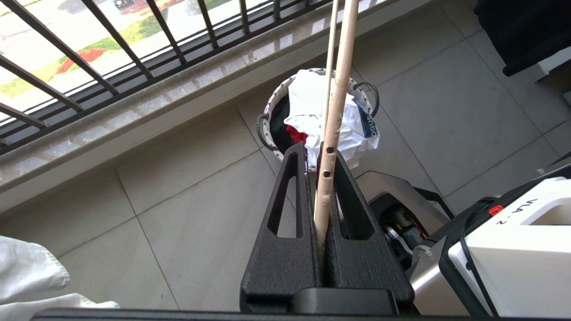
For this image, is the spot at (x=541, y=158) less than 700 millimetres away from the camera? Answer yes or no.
no

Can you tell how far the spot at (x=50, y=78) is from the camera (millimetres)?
Roughly 851 millimetres.

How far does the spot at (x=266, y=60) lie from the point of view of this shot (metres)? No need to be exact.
I'd say 1.12 metres.

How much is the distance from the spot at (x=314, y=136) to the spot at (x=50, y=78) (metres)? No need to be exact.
It comes to 0.80 metres.

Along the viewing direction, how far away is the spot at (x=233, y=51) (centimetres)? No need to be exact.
It's 109 centimetres away.

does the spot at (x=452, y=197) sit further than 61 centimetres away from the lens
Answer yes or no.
yes

